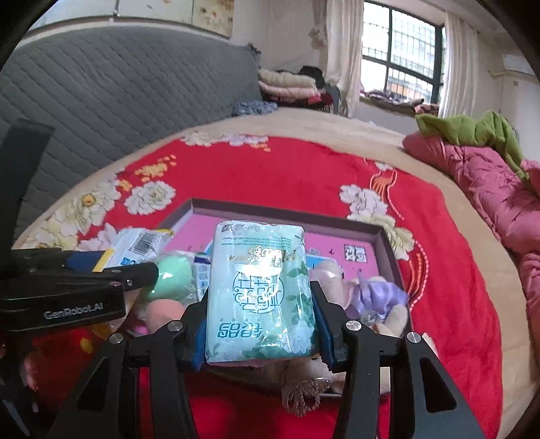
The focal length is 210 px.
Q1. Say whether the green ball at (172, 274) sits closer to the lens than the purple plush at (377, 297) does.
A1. No

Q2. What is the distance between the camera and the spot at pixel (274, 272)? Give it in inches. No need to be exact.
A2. 4 inches

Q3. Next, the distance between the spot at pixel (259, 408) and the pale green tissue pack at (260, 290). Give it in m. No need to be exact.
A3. 0.12 metres

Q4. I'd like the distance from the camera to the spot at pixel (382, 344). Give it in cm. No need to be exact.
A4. 7 centimetres

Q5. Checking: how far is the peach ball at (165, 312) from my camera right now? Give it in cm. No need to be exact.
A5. 12 centimetres

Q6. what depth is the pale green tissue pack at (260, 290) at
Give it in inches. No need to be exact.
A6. 4 inches

